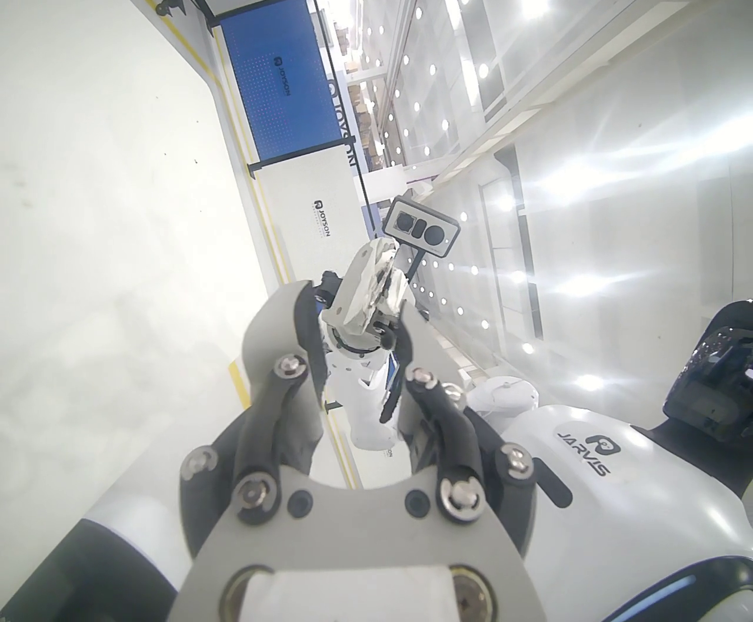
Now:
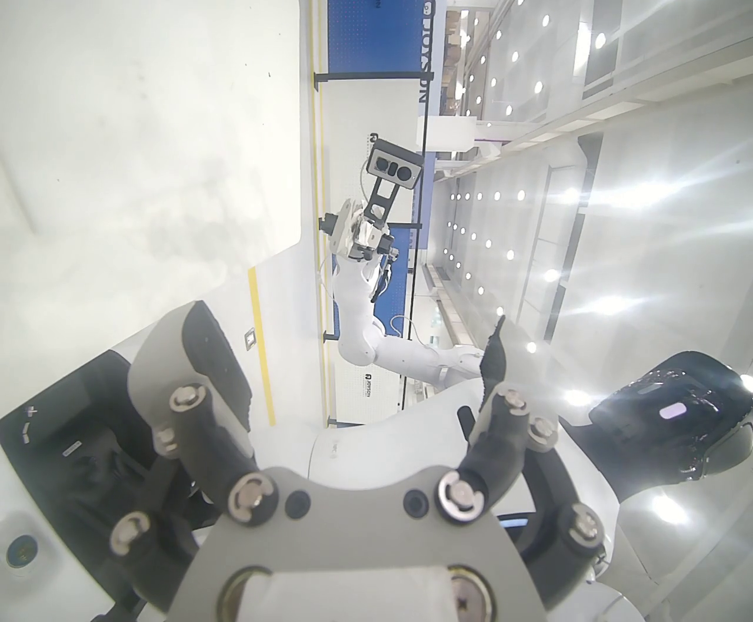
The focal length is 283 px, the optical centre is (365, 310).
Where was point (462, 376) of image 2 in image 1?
[503, 416]
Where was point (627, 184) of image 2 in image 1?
[553, 178]
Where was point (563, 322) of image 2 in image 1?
[546, 315]
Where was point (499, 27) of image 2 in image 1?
[396, 87]
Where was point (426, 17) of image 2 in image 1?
[333, 96]
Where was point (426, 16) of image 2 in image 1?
[333, 95]
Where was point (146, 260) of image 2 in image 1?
[68, 416]
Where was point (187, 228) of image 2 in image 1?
[125, 353]
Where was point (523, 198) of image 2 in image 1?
[467, 218]
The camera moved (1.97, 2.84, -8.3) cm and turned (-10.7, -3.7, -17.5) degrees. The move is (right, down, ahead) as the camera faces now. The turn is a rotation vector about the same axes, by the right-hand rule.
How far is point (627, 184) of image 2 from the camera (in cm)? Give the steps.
In image 1: (553, 178)
Lens distortion: too large to triangulate
Depth ~ 293.3 cm
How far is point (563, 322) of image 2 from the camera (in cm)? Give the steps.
In image 1: (546, 315)
Lens distortion: small
With the camera's turn undone = (546, 315) rotated by (10.7, 3.7, 17.5) degrees = (569, 321)
Disparity in x = 569 - 563 = 6 px, too small to triangulate
Depth ~ 392.7 cm
